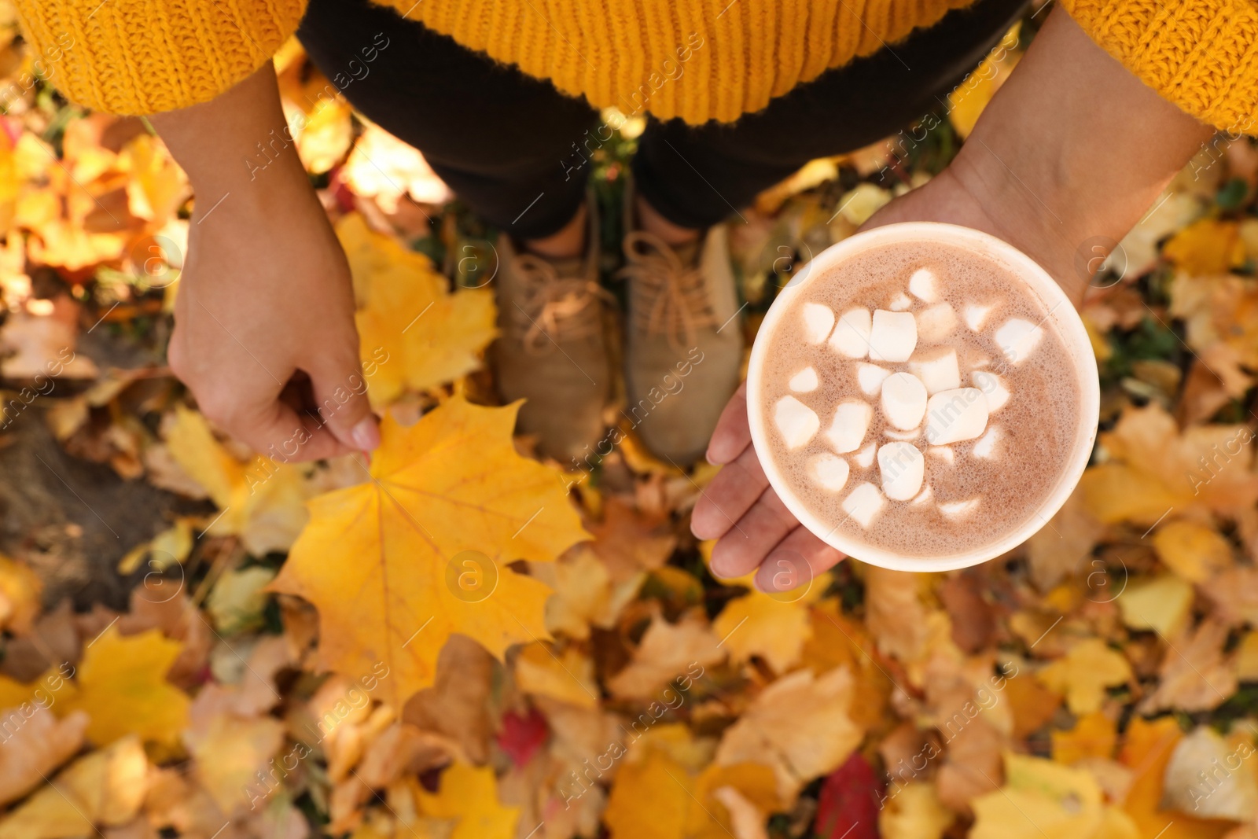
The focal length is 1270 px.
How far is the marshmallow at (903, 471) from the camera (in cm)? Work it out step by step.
Edge pixels: (901, 441), (901, 500)
True size ≈ 2.4 cm
Size in pixels = 500 - 441 = 59 px
Depth = focal length * true size / size in pixels = 1270 * 2.4 / 59 = 51.7 cm
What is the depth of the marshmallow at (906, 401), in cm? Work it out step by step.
Edge pixels: (904, 372), (904, 430)
True size ≈ 2.3 cm
Size in pixels = 430 - 372 = 58 px
Depth = focal length * true size / size in pixels = 1270 * 2.3 / 58 = 50.4 cm
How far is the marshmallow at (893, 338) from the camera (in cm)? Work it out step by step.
Edge pixels: (893, 311), (893, 362)
True size ≈ 2.0 cm
Size in pixels = 362 - 311 = 51 px
Depth = focal length * true size / size in pixels = 1270 * 2.0 / 51 = 49.8 cm
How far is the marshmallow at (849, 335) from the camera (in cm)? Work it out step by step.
Edge pixels: (857, 307), (857, 358)
True size ≈ 2.0 cm
Size in pixels = 358 - 307 = 51 px
Depth = focal length * true size / size in pixels = 1270 * 2.0 / 51 = 49.8 cm
